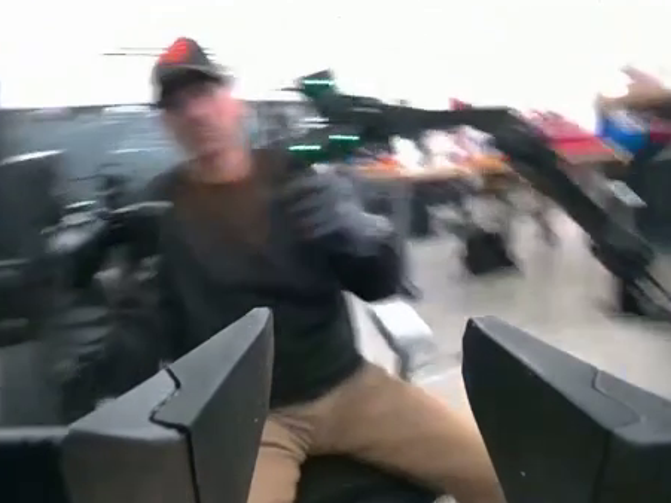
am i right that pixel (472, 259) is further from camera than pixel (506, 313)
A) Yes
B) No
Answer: A) Yes
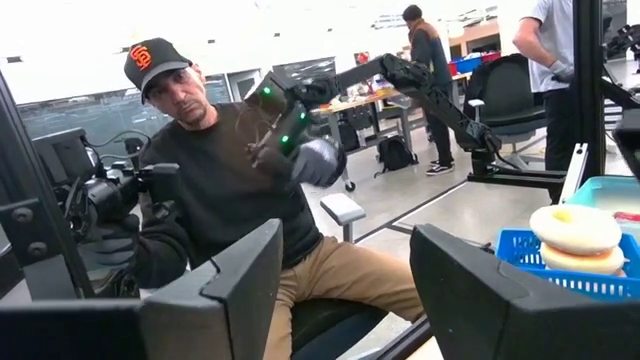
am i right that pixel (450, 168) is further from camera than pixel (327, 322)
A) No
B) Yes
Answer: B) Yes
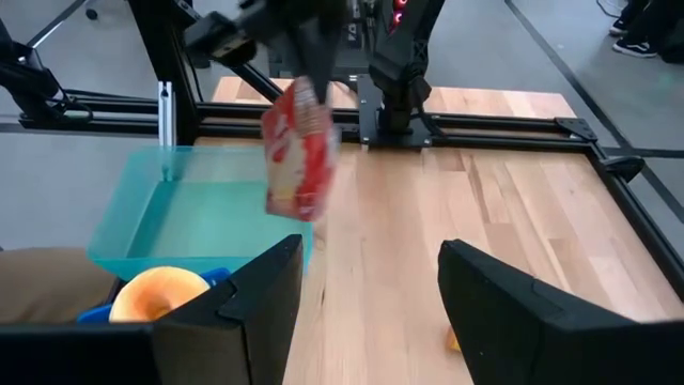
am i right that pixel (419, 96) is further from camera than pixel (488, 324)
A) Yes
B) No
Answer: A) Yes
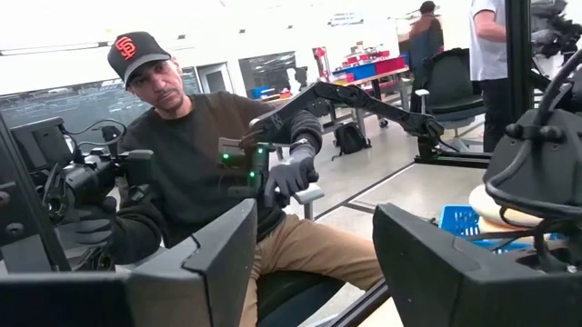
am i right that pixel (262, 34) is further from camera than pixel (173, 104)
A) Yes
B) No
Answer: A) Yes
